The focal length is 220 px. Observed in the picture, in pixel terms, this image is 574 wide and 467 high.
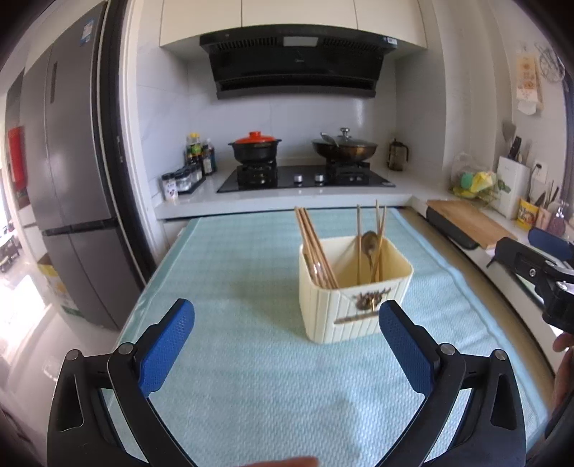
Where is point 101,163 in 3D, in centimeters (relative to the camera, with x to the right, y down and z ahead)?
(-70.0, -28.5, 59.4)

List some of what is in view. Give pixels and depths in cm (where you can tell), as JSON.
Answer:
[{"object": "metal spoon", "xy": [370, 244], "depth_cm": 37.6}, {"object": "tall fridge", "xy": [72, 180]}, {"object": "light blue mat", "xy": [233, 273], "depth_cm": 50.4}, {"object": "lidded wok", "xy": [344, 147], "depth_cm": 85.8}, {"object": "red-lidded pot", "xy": [255, 146], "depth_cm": 89.9}, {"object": "gas hob", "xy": [305, 178], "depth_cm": 96.2}]

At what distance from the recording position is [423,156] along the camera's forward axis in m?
0.934

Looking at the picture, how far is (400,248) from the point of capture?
0.562 meters

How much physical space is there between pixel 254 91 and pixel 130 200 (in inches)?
32.33

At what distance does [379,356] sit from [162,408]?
13.66 inches

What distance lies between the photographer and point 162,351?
7.2cm

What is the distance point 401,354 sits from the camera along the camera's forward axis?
78 millimetres

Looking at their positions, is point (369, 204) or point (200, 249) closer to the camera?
point (200, 249)

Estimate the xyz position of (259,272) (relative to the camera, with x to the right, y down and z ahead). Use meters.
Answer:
(-0.059, 0.080, 0.504)

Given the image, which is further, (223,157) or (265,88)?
(223,157)

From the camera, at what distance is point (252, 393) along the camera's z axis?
25.7 cm

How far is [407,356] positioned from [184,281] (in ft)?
1.653

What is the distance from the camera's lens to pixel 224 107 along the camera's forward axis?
1.081m

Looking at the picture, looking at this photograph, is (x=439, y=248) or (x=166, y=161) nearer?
(x=439, y=248)

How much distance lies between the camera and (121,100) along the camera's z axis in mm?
488

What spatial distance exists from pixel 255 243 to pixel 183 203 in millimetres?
373

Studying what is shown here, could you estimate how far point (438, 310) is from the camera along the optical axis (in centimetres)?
35.6
